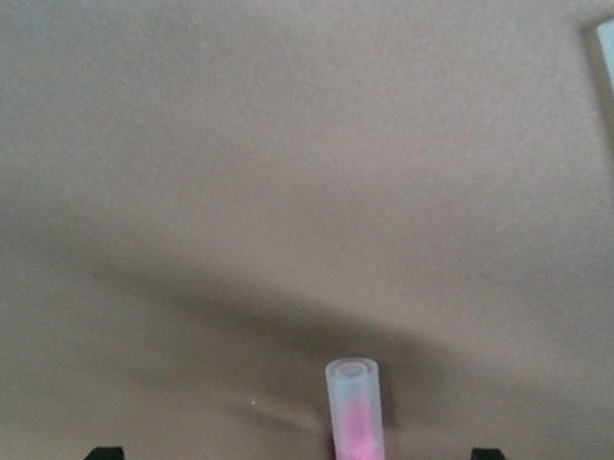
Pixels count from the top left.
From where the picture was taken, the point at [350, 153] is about 16.3 centimetres away.
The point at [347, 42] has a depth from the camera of 15.5 centimetres.
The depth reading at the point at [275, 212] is 17.0 centimetres.
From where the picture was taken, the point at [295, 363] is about 18.2 centimetres away.
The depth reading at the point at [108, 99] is 16.8 centimetres.
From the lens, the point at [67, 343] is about 19.0 centimetres away.
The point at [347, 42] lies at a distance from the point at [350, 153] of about 2.8 centimetres.
